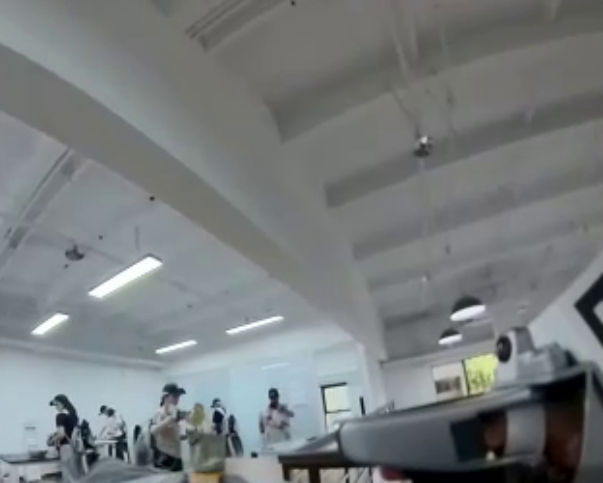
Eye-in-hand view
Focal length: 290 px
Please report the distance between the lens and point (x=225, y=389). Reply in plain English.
In camera coordinates, point (x=225, y=389) has a depth of 538.1 centimeters.

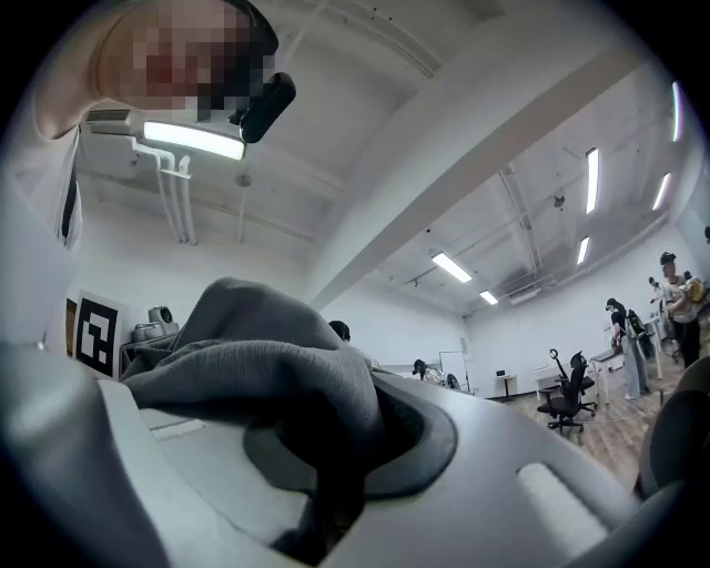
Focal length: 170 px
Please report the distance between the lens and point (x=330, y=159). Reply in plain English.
In camera coordinates, point (x=330, y=159) has a depth of 185.0 centimeters.

